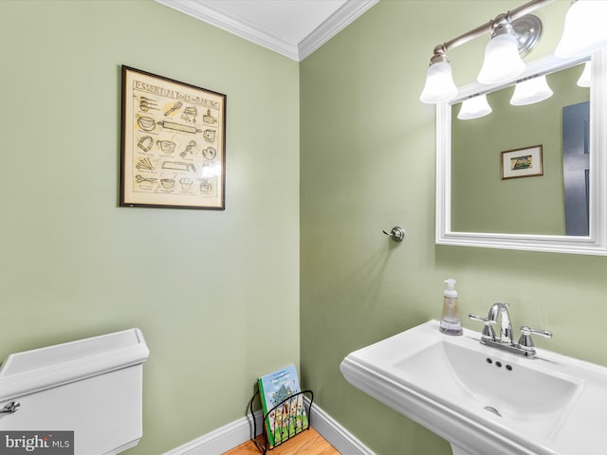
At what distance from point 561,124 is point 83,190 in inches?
69.2

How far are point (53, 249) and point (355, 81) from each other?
159 cm

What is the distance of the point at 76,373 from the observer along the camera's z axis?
37.6 inches

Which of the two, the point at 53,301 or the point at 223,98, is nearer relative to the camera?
the point at 53,301

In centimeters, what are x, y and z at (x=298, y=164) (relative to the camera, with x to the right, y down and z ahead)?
(-3, -42, 185)

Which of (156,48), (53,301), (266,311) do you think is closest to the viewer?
(53,301)

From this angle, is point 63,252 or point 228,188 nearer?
point 63,252

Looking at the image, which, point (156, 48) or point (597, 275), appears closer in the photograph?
point (597, 275)

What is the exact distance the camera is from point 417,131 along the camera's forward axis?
47.4 inches

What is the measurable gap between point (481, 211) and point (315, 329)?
45.8 inches

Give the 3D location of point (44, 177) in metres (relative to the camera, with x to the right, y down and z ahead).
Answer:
(-1.03, -0.20, 1.10)

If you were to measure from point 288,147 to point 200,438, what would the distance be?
1738mm

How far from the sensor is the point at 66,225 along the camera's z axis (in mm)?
1146

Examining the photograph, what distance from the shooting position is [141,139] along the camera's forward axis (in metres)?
1.29

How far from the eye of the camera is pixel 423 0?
117 cm

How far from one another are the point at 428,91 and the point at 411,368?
3.12 feet

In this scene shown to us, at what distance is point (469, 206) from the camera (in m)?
1.05

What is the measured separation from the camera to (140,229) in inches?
51.5

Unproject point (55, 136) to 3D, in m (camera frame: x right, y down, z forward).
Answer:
(-1.00, -0.37, 1.12)

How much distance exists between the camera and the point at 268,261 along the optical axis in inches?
68.0

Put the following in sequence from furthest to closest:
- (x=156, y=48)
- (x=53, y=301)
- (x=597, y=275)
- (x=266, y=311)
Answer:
1. (x=266, y=311)
2. (x=156, y=48)
3. (x=53, y=301)
4. (x=597, y=275)

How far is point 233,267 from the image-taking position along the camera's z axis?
1.59m

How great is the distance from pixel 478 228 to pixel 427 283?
30 centimetres
